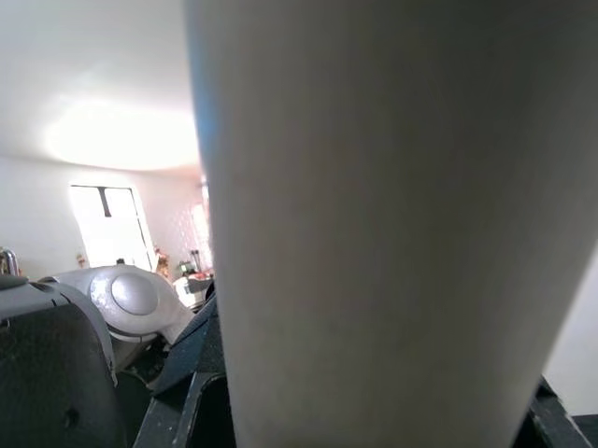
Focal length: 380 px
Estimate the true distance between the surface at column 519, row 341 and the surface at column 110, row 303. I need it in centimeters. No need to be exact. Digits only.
24
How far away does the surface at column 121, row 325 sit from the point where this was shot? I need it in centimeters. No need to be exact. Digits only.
24
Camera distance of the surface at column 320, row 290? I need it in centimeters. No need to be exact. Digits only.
5
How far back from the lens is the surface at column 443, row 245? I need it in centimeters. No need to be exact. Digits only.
5
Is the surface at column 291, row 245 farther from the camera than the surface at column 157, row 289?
no
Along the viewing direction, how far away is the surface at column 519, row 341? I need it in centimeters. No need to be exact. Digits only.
5
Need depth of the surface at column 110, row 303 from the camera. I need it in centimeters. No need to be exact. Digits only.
24
